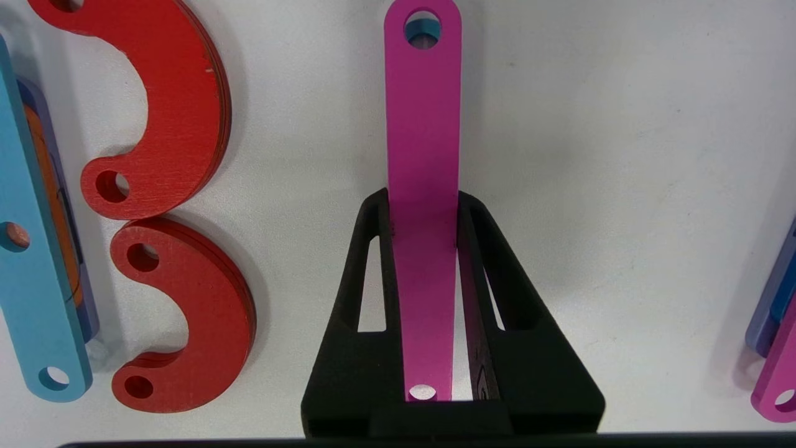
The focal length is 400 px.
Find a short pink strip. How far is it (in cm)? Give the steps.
Position in the image: (423, 156)
Edges: (388, 200), (458, 200)
Span in pixels = 458 - 388 = 70 px
Actual span: about 1.9 cm
Depth = focal length * actual span / span in pixels = 400 * 1.9 / 70 = 10.9 cm
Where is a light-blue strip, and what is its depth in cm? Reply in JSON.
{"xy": [34, 261], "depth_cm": 11.9}
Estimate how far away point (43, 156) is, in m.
0.116
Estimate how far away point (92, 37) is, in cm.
11.1
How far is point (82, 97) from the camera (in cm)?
11.6
